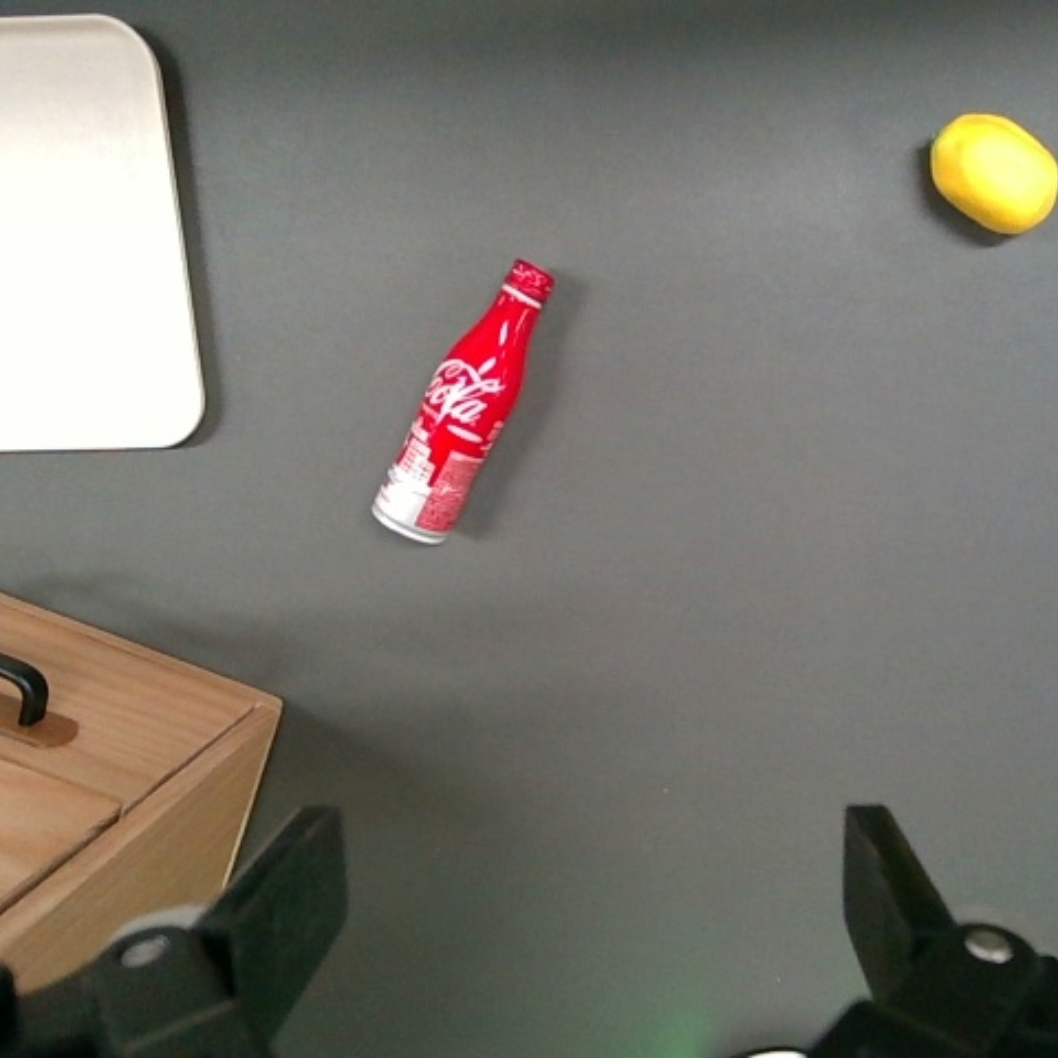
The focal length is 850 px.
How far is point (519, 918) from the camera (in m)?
0.654
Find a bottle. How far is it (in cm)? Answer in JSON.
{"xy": [474, 391], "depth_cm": 51.6}
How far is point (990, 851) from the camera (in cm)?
63.1
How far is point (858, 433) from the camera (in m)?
0.568
